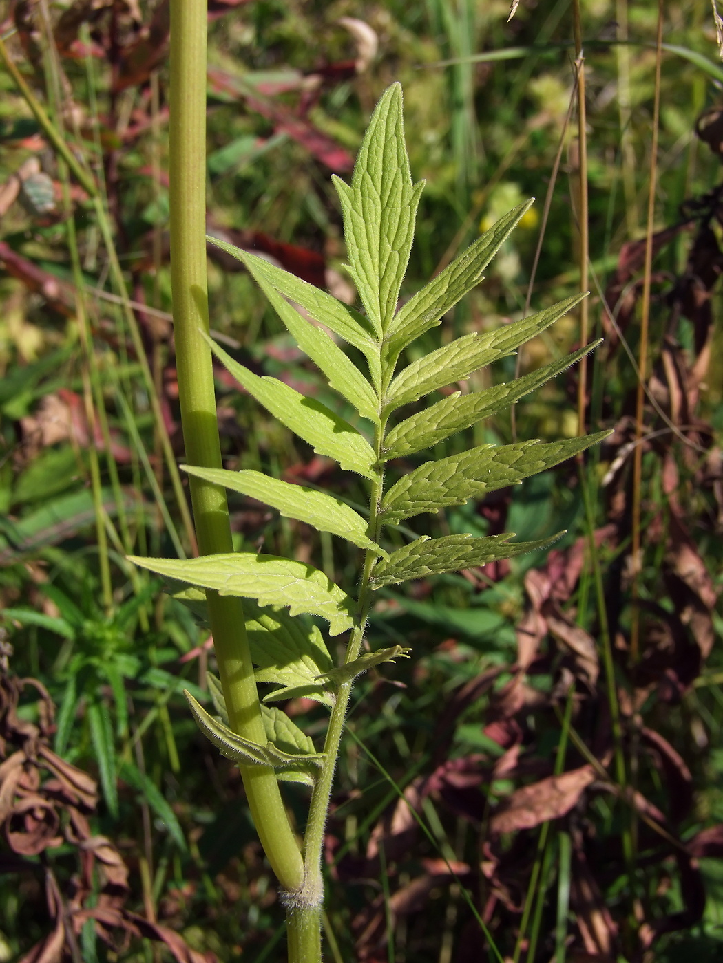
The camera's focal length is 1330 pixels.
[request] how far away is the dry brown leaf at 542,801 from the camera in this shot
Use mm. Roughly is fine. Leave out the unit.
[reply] 393
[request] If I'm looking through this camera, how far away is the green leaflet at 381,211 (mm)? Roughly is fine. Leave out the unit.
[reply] 281
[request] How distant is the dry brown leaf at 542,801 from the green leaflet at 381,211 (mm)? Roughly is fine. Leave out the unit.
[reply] 195
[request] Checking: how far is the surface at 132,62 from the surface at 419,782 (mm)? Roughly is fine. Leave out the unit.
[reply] 283
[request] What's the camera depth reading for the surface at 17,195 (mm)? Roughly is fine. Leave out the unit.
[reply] 486
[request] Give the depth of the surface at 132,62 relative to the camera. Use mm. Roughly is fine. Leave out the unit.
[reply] 498
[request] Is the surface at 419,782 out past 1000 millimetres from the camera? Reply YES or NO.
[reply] NO.
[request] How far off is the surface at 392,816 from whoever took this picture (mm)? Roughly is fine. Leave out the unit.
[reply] 413
